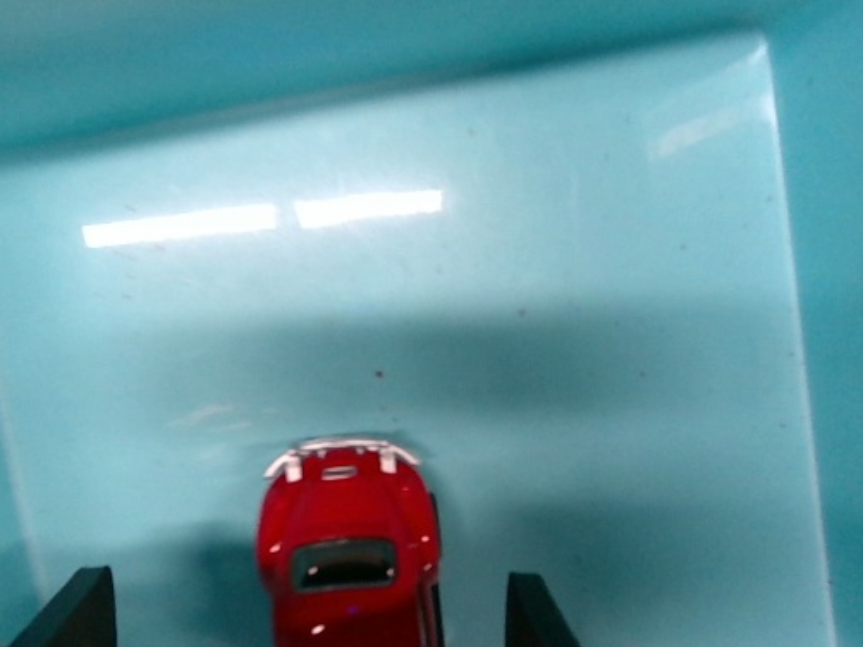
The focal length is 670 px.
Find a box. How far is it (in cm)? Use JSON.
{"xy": [152, 363], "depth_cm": 17.9}
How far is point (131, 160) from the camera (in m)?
0.174
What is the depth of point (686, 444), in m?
0.179
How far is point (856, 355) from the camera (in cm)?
15.9
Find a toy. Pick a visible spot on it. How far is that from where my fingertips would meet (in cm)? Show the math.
Where the fingertips would meet: pixel (316, 589), depth ≈ 16.4 cm
Toy: pixel (353, 592), depth ≈ 14.5 cm
Forward = object depth − fingertip depth = 14.5 − 16.4 = -1.9 cm
Right of the fingertips ≈ 0.9 cm
Down from the fingertips ≈ -0.6 cm
Straight-line distance = √(forward² + right² + down²) = √((-1.9)² + 0.9² + (-0.6)²) = 2.2 cm
